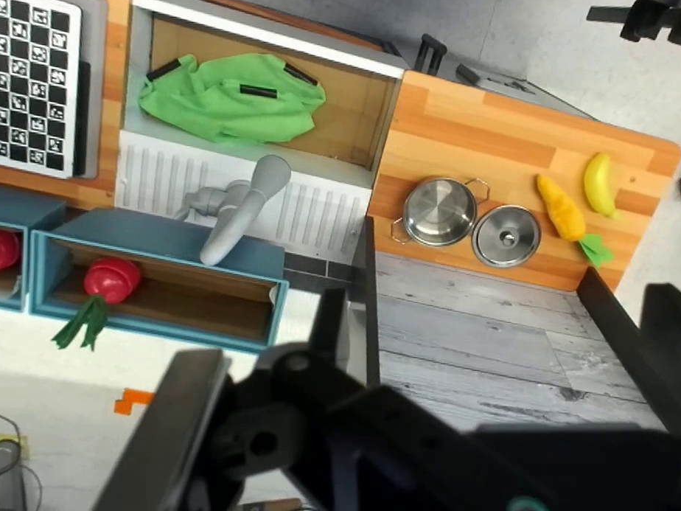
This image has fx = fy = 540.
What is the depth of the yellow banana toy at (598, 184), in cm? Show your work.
True span ≈ 8.5 cm
Opposite edges: (595, 155), (601, 214)
Apparent span = √((601 - 595)² + (214 - 155)²) = 59 px
Depth = focal length × true span / apparent span = 540 × 8.5 / 59 = 77.8 cm
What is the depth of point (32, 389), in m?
1.563
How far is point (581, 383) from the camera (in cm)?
62.9
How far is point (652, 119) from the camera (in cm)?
136.1
